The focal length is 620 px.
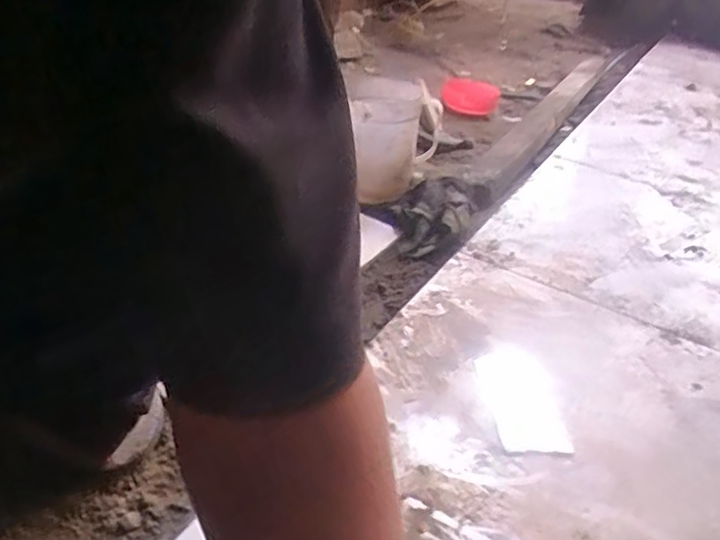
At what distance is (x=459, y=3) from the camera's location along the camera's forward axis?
2.023 metres

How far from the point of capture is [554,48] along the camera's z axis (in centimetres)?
187.8

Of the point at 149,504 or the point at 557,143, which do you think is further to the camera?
the point at 557,143

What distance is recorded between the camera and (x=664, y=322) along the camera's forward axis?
2.289ft

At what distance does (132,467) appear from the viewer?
0.527m

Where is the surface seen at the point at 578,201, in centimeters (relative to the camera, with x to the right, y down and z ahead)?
(33.4, -10.5, 95.3)

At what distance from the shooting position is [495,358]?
61.5cm

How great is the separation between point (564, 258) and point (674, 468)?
31.7 centimetres

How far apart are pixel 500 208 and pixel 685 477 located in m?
0.465

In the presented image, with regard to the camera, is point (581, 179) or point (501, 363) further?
point (581, 179)

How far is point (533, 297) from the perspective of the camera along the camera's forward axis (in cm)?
71.3

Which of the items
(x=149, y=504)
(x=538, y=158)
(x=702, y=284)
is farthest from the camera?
(x=538, y=158)

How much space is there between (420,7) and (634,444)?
1.582m

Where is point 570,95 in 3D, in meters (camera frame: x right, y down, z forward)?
(0.456, -0.377, 1.342)

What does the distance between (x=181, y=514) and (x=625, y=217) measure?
2.387ft

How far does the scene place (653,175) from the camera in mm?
1015

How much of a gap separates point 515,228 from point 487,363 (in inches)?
11.92

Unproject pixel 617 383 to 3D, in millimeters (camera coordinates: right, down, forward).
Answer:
(256, 113, 617)

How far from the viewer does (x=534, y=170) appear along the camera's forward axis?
1.063 meters

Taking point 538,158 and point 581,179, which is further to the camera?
point 538,158

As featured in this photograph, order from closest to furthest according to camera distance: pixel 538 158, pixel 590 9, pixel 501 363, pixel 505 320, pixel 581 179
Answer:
pixel 501 363, pixel 505 320, pixel 581 179, pixel 538 158, pixel 590 9

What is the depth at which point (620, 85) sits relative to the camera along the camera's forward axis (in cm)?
153.3

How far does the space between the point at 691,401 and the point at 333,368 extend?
0.513m
